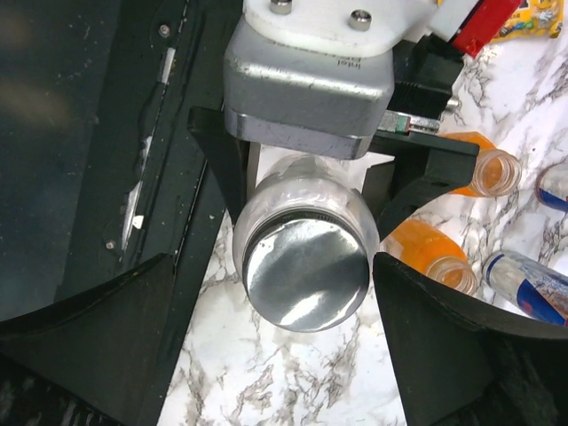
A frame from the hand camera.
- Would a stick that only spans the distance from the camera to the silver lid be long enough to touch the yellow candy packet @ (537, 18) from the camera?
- No
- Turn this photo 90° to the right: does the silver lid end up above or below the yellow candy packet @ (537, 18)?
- Above
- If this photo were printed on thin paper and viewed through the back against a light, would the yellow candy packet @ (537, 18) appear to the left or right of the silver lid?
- Left
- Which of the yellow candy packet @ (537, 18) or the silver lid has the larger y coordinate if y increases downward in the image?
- The silver lid
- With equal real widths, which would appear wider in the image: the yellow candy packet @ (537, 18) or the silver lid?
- The silver lid
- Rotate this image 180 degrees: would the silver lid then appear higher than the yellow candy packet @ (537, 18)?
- Yes
